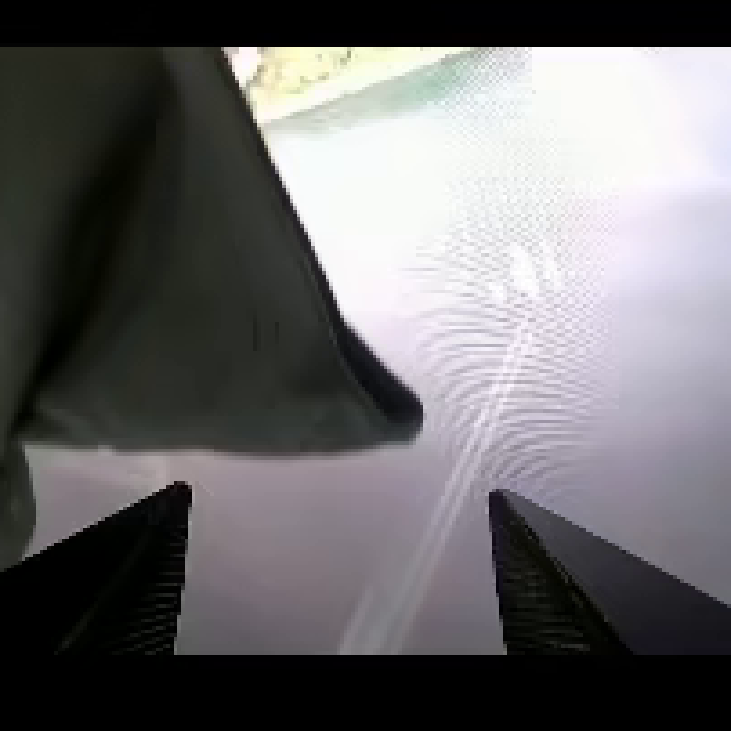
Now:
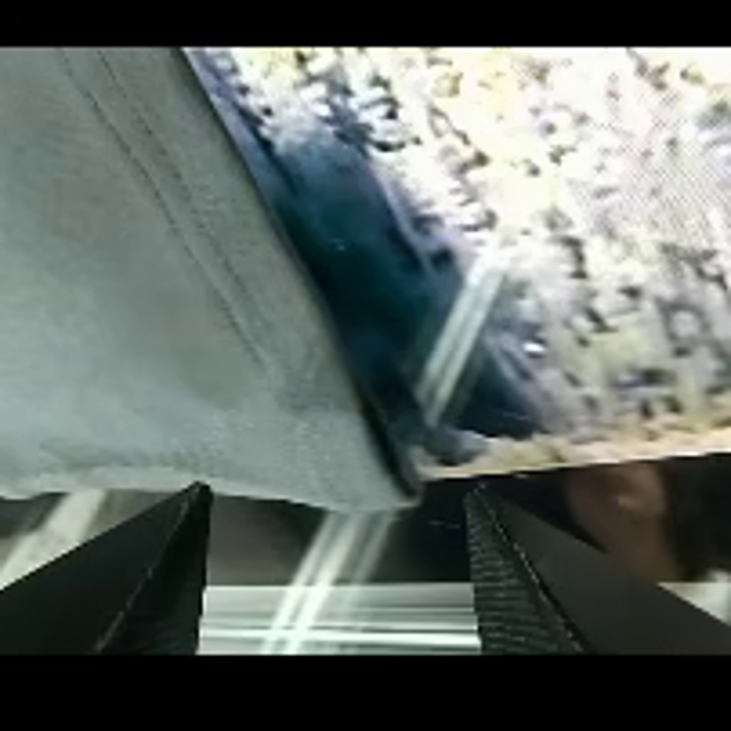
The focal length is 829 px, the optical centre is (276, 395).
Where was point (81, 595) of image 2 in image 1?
on the gripper
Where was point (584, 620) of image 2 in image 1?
on the gripper
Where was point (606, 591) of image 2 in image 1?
on the gripper
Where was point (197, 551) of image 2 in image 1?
on the gripper
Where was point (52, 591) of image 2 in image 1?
on the gripper
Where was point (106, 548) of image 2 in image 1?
on the gripper
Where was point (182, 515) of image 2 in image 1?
on the gripper
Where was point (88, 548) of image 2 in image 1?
on the gripper
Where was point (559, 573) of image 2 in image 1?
on the gripper
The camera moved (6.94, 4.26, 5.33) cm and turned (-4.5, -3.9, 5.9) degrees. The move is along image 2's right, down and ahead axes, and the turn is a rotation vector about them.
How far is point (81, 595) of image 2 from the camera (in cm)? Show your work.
Match in image 1: it moves with the camera, so can't triangulate
Depth by eye: about 11.9 cm
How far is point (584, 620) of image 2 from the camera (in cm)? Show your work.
Match in image 1: it moves with the camera, so can't triangulate
Depth by eye: about 12.3 cm
